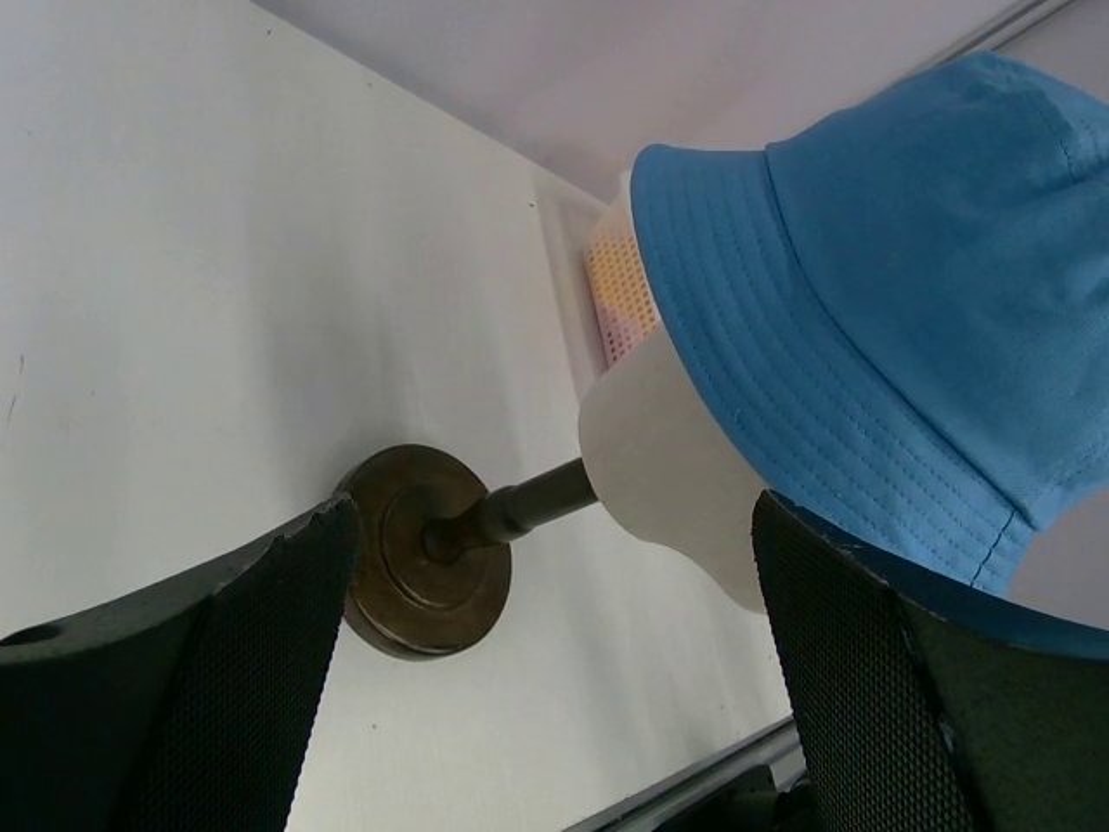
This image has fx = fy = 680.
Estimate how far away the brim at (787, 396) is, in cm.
23.1
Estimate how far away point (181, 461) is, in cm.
39.5
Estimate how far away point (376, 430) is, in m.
0.512
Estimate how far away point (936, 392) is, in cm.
22.0
